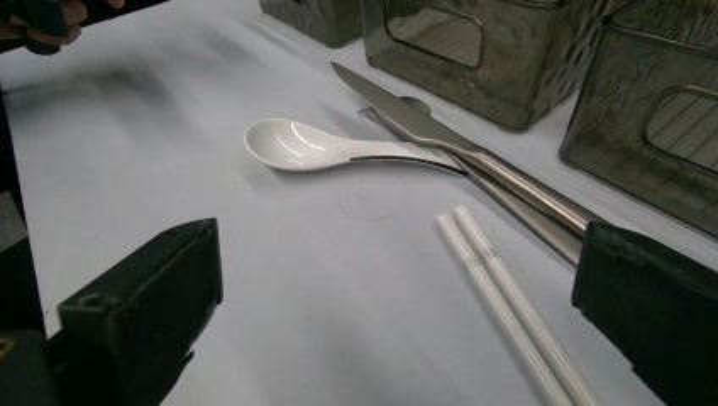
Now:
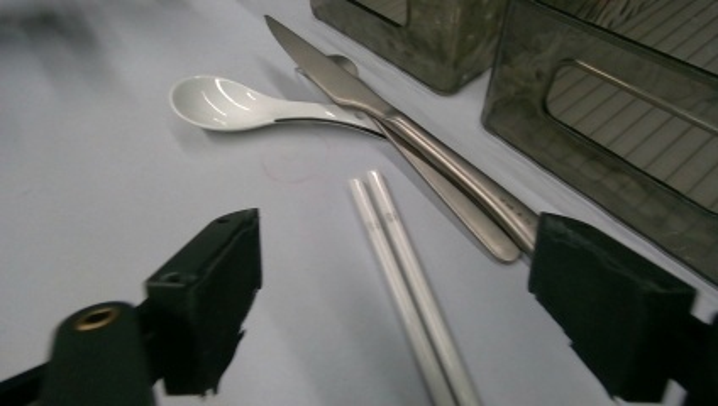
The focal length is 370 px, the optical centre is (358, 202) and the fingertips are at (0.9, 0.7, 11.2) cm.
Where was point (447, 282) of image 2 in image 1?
[565, 320]
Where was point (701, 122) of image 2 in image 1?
out of view
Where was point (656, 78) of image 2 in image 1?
out of view
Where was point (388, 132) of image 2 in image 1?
[470, 168]
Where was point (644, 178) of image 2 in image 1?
out of view
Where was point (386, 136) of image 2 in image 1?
[468, 172]
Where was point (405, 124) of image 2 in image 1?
[489, 159]
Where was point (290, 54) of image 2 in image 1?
[364, 96]
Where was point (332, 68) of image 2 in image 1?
[406, 108]
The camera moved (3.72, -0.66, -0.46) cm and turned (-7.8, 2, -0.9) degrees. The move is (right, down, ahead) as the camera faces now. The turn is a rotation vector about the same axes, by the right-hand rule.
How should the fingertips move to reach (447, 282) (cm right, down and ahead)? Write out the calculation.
Match in image 1: (565, 320)
Lens distortion: small
With the camera's turn undone = (565, 320) rotated by (7.8, -2, 0.9) degrees = (541, 268)
Parallax in x = 541 − 447 = 94 px
Pixels from centre = 541 − 358 = 183 px
Depth = (focal length × move right − pixels from centre × move ahead) / parallax = (370 × 3.72 − 183 × (-0.46)) / 94 = (1376.4 − (-84.18)) / 94 = 1460.58 / 94 = 15.5 cm
Right of the camera = (x − centre x) × depth / focal length = (447 − 358) × 15.5 / 370 = 3.7 cm
Down from the camera = (y − centre y) × depth / focal length = (282 − 202) × 15.5 / 370 = 3.4 cm
Offset = (right, down, depth) − fingertips = (3.7, 3.4, 15.5) − (0.9, 0.7, 11.2) = (2.8, 2.7, 4.3) cm
Between the fingers? no
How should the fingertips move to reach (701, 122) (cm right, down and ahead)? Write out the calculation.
Match in image 1: out of view, so can't triangulate
Estimated depth ≈ 11.9 cm
Right of the camera ≈ 11.2 cm
Down from the camera ≈ -2.6 cm
Offset = (right, down, depth) − fingertips = (11.2, -2.6, 11.9) − (0.9, 0.7, 11.2) = (10.3, -3.3, 0.7) cm
Between the fingers? no
